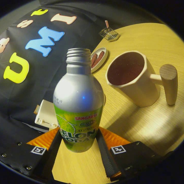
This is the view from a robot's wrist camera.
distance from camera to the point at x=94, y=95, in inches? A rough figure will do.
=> 3 inches
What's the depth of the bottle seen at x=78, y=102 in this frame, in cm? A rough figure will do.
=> 8 centimeters
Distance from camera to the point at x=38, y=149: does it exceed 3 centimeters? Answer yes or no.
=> Yes
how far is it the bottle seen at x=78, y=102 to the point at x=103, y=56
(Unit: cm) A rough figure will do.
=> 37 centimeters
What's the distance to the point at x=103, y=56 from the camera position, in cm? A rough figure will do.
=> 37 centimeters
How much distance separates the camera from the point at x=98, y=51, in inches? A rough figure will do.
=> 19 inches
